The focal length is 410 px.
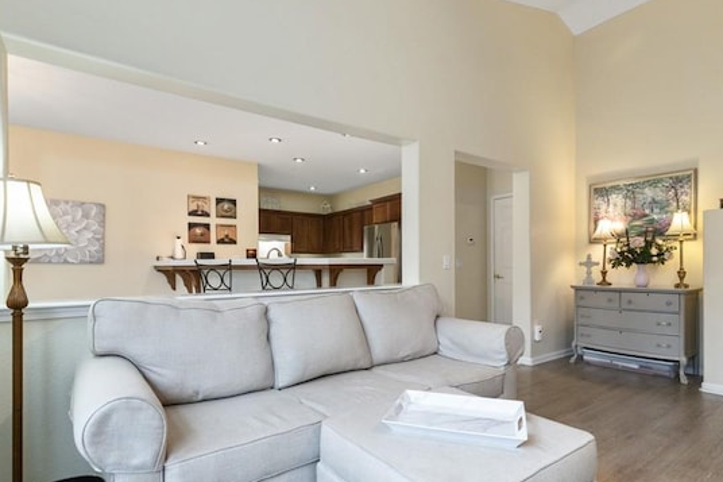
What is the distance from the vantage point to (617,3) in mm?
4315

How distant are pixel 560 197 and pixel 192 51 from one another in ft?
12.9

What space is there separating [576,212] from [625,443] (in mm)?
2989

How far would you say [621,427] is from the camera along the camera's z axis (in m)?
2.52

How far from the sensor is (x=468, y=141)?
11.8 ft

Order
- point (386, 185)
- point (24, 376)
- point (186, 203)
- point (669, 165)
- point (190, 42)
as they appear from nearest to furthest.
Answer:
point (24, 376)
point (190, 42)
point (669, 165)
point (186, 203)
point (386, 185)

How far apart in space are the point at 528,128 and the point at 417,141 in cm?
165

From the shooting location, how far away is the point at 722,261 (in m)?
3.14

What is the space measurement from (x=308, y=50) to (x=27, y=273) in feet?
13.0

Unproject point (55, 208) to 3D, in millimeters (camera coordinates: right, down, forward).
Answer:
(-3337, -344, 4597)

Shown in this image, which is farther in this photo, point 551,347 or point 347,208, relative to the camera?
point 347,208

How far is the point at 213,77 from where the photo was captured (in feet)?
7.66

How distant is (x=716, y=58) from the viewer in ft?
12.1

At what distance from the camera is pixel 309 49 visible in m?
2.70

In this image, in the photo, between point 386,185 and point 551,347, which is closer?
point 551,347

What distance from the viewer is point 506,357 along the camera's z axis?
233cm

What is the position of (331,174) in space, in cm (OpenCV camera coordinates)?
(-49, -108, 678)

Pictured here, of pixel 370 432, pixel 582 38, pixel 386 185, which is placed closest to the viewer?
pixel 370 432

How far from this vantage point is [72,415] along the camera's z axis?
4.57 ft

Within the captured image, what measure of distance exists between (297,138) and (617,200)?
3.61 m

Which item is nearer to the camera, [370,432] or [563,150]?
[370,432]

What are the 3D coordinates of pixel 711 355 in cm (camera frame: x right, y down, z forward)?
(286, 94, 317)

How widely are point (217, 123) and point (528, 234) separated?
3435 millimetres
